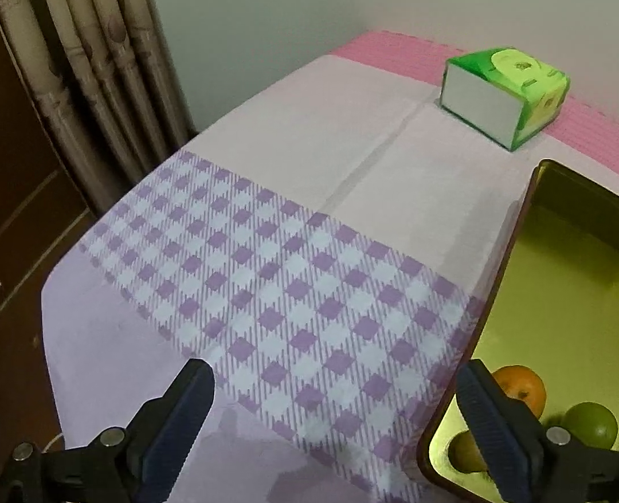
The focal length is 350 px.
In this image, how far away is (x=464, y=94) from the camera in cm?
30.5

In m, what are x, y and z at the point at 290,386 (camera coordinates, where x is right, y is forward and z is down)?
(-0.012, 0.189, 0.076)

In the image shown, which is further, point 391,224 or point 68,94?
point 68,94

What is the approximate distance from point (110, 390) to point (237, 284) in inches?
4.51

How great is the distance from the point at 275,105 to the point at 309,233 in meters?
0.19

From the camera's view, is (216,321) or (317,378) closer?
(317,378)

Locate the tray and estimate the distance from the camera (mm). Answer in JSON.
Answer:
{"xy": [595, 281], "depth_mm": 204}

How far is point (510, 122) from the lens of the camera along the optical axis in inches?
10.97

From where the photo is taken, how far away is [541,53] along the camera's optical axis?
36.0 centimetres

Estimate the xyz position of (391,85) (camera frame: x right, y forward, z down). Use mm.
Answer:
(94, 377, -198)

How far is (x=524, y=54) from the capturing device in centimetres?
30.4

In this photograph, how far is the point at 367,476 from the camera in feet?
0.51

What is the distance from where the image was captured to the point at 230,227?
0.860 ft

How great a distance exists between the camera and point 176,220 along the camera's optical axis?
0.893 feet

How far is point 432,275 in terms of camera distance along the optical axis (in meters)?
0.22

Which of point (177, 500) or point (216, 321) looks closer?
point (177, 500)

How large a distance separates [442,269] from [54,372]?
0.954 feet

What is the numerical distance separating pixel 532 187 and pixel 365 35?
0.42 metres
